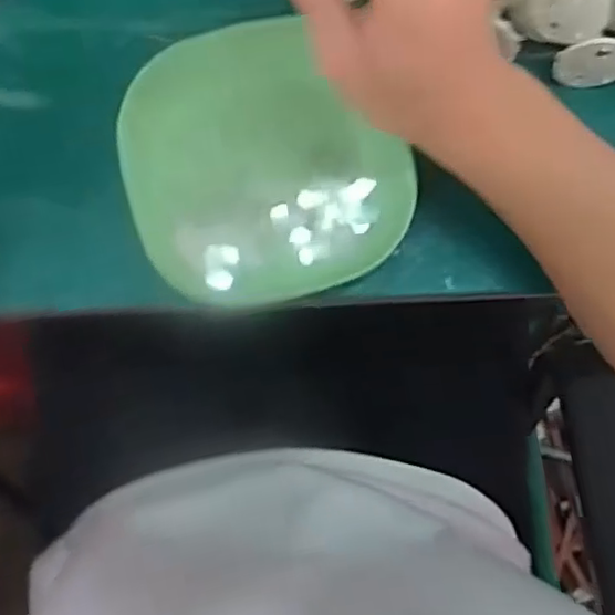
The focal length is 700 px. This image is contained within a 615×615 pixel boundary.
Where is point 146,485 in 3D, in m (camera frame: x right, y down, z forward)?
(-0.121, 0.134, 0.525)

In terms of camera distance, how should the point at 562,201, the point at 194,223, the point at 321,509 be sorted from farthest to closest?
the point at 321,509 → the point at 194,223 → the point at 562,201

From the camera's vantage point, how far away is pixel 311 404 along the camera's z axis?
0.731 meters

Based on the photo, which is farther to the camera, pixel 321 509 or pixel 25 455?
pixel 25 455

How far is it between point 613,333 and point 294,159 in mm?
189

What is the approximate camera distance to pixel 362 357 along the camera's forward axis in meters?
0.721

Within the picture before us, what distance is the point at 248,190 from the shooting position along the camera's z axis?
0.381 metres

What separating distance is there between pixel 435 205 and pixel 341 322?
33.9 cm

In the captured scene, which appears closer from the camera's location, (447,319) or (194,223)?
(194,223)

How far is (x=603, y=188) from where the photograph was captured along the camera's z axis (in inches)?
12.96

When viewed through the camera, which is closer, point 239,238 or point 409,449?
point 239,238

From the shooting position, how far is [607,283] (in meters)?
0.341

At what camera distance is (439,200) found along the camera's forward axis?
39.1 cm

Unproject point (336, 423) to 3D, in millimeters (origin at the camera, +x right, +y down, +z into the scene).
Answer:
(31, 120, 729)

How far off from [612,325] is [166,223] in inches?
9.07

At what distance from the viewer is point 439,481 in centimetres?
56.1

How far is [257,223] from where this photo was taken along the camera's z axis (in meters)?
0.380

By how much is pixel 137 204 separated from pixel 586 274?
22.5cm

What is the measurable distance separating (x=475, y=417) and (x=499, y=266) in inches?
13.39

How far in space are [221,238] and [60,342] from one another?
0.340 m

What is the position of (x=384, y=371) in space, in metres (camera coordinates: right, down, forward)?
(0.079, 0.065, 0.718)

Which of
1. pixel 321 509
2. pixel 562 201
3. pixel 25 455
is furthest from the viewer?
pixel 25 455

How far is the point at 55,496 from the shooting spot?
65.8 centimetres
